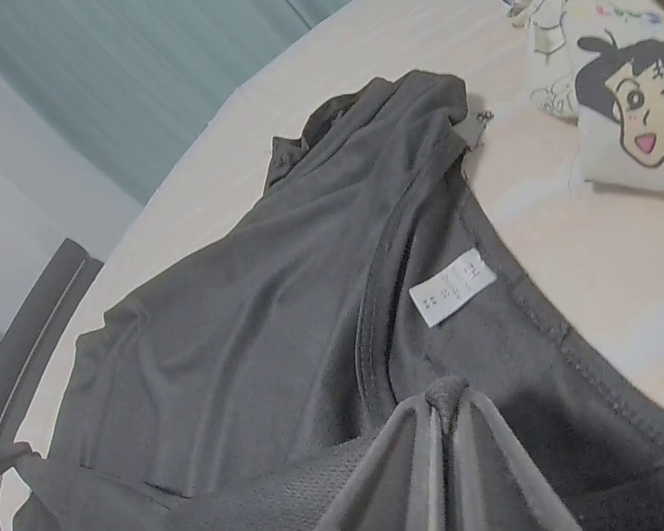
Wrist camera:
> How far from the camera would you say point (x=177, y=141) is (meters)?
Point (x=177, y=141) sits about 2.12 m away.
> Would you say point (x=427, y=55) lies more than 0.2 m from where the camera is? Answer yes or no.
yes
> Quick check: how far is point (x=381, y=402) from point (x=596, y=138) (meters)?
About 0.12 m.
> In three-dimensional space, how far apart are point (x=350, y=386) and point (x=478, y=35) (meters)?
It's about 0.29 m.
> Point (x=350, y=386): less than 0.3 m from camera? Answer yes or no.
yes
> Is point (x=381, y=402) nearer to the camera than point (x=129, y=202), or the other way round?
The nearer one is point (x=381, y=402).
